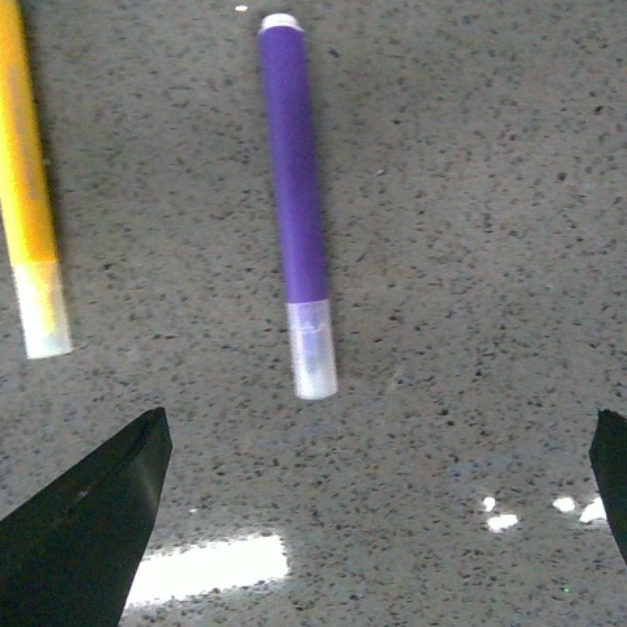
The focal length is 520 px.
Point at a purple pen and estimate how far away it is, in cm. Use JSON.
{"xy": [280, 35], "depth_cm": 17.1}
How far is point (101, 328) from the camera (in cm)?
19.8
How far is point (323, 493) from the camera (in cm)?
19.9
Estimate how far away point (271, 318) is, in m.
0.195
